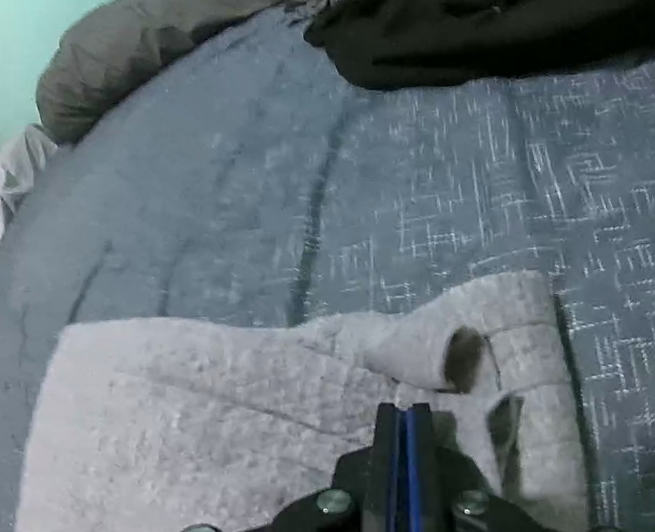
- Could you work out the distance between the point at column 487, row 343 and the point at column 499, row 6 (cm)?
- 23.2 centimeters.
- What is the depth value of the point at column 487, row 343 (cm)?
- 12.1 centimeters.
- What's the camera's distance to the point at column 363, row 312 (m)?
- 0.162 meters.
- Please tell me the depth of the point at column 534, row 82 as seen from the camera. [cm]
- 20.8 centimeters.
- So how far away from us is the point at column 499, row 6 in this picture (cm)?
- 22.8 centimeters.
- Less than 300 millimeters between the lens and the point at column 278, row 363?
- Yes.
